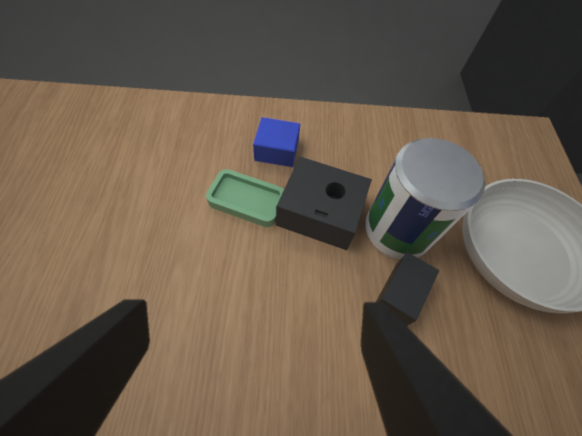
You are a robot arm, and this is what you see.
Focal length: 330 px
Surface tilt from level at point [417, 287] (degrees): 0 degrees
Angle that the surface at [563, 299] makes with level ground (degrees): 41 degrees
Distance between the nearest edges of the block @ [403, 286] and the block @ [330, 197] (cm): 5.0 cm
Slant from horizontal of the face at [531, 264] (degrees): 0 degrees
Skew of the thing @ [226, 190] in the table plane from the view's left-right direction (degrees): 21 degrees
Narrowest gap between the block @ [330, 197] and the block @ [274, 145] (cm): 1.6 cm
